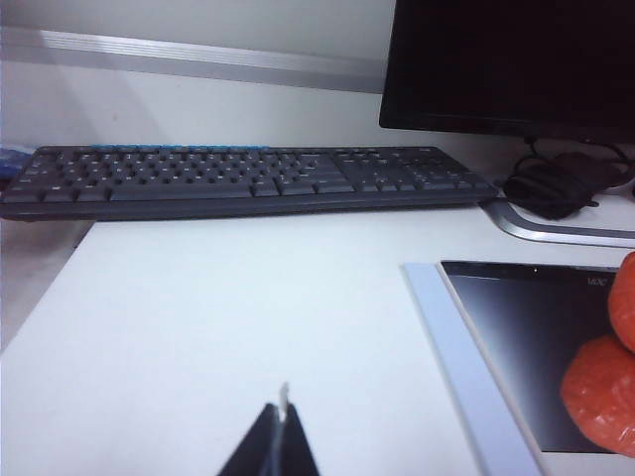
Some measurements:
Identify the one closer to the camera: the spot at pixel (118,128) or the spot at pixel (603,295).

Should be the spot at pixel (603,295).

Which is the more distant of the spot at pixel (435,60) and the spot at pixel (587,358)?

That's the spot at pixel (435,60).

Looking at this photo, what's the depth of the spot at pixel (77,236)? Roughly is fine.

Depth: 43 cm.

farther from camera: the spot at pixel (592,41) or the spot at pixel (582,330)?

It's the spot at pixel (592,41).

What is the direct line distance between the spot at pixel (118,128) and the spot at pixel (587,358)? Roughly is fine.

Straight line: 54 cm.

